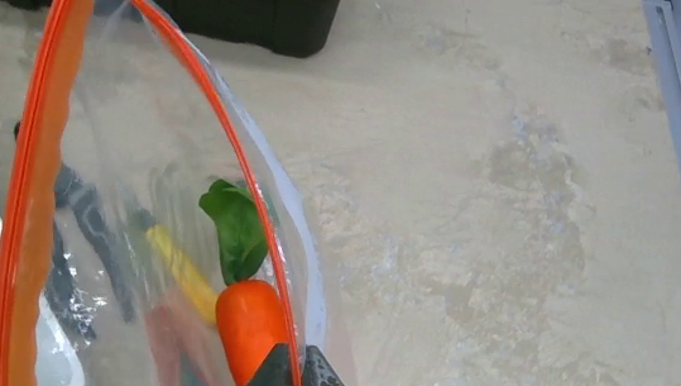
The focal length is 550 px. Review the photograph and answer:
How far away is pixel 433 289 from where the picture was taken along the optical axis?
1.361 ft

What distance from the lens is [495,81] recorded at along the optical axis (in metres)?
0.519

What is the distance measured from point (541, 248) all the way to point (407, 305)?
0.126 m

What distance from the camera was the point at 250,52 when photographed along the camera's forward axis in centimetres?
47.9

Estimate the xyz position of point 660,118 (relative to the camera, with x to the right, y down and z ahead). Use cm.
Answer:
(30.0, -6.9, 53.7)

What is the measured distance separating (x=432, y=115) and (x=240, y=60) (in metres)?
0.173

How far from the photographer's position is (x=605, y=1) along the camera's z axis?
0.597 meters

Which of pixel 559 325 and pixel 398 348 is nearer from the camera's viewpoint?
pixel 398 348

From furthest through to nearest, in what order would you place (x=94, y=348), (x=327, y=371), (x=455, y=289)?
(x=455, y=289) > (x=94, y=348) > (x=327, y=371)

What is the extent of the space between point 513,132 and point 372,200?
0.152 metres

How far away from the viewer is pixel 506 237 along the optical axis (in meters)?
0.447

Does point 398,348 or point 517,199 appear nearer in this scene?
point 398,348

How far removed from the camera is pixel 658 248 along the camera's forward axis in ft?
1.547

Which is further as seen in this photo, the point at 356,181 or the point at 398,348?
the point at 356,181

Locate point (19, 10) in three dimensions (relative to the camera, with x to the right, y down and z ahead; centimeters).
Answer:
(-27.2, -15.4, 45.2)

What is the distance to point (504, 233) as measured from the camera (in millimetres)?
448

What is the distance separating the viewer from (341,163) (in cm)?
44.8

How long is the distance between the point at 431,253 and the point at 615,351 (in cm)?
15.7

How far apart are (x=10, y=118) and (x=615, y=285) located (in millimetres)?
494

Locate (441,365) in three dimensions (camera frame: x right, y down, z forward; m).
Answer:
(0.072, 0.123, 0.390)

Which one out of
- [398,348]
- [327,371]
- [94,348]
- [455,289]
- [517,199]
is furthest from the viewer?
[517,199]

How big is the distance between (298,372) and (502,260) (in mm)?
352

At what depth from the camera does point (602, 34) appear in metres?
0.574
